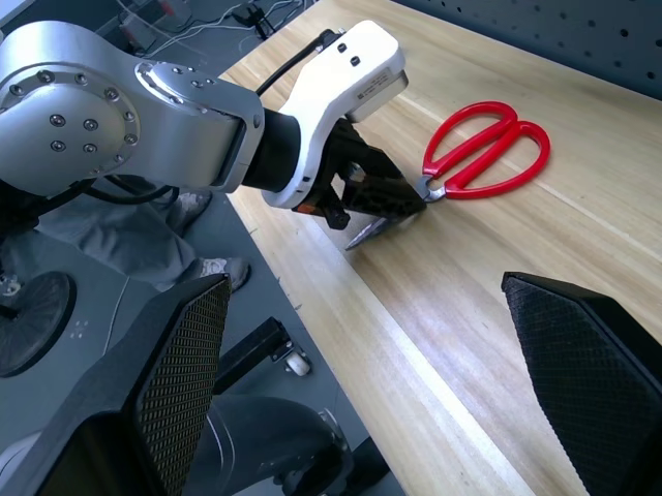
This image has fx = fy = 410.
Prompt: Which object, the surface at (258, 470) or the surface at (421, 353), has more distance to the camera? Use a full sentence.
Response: Of the surface at (258, 470) and the surface at (421, 353), the more remote from the camera is the surface at (258, 470).

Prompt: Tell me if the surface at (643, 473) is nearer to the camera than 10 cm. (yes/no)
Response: Yes

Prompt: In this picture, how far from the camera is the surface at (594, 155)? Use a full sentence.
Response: In camera coordinates, the surface at (594, 155) has a depth of 28.0 cm.

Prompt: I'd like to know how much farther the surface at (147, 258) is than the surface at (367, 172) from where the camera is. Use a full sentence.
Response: Behind the surface at (367, 172), at a greater camera distance, sits the surface at (147, 258), by 85.5 cm.

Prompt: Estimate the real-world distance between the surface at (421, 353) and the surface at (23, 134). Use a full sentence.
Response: The real-world distance between the surface at (421, 353) and the surface at (23, 134) is approximately 23.6 cm.

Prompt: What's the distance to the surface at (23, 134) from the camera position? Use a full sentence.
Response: The surface at (23, 134) has a depth from the camera of 16.8 cm.

